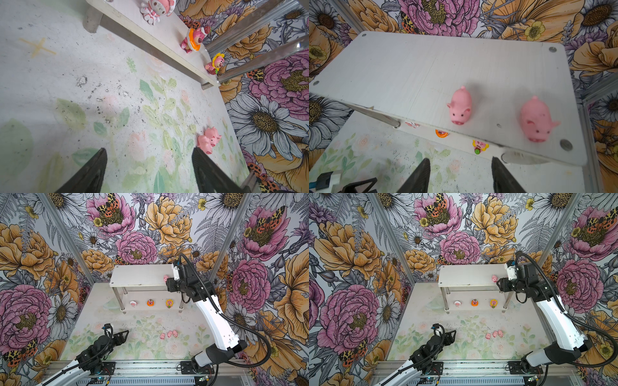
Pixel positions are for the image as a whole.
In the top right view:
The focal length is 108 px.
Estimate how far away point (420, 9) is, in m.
0.43
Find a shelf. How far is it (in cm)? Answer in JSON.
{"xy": [409, 67], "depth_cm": 22.4}
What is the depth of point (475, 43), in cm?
23.2
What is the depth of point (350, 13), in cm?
54.9
